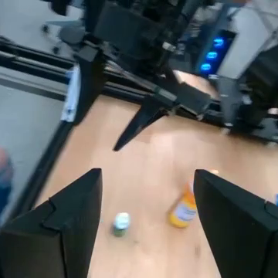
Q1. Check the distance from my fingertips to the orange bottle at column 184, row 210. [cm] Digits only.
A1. 25.1

